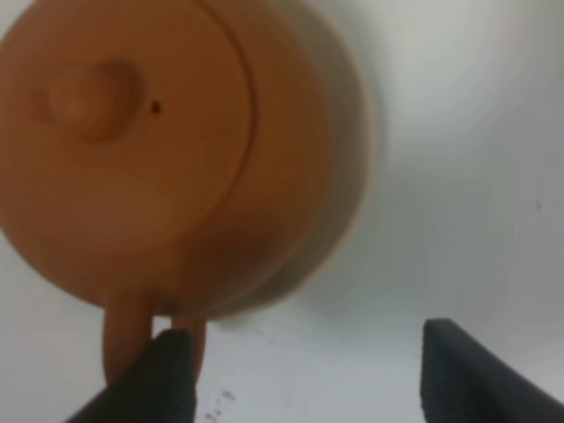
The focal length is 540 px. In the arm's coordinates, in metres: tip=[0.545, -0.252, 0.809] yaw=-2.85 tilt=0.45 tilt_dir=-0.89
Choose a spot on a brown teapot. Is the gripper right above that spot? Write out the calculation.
Brown teapot: at (165, 125)
Spot straight below the gripper: (315, 310)
Gap right in the picture ~ -0.024 m
Gap up in the picture ~ 0.047 m
Picture right, in the arm's axes = (cos(yaw), sin(yaw)) = (cos(-2.85), sin(-2.85)) = (-0.958, -0.287)
Picture up, in the arm's axes = (-sin(yaw), cos(yaw)) = (0.287, -0.958)
Move = gap right * picture right + gap up * picture up = -0.024 * (-0.958, -0.287) + 0.047 * (0.287, -0.958) = (0.036, -0.038) m
Target = tip + move = (0.545, -0.252) + (0.036, -0.038) = (0.581, -0.290) m
Distance to move = sqrt(0.036**2 + (-0.038)**2) = 0.052 m
Lined up (within 0.02 m)? 0.052 >= 0.02, so no
